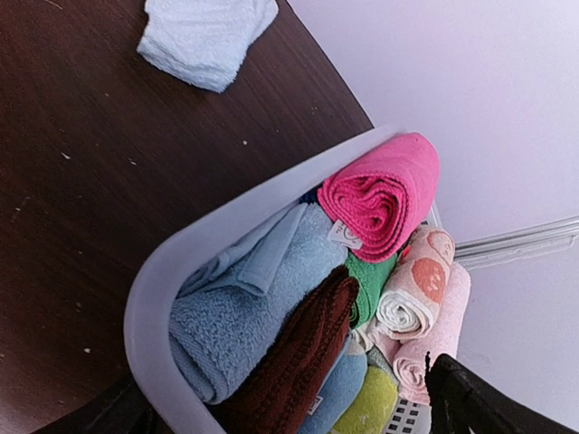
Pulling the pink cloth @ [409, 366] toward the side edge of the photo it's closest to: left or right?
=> right
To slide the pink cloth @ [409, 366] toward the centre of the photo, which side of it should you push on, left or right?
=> right
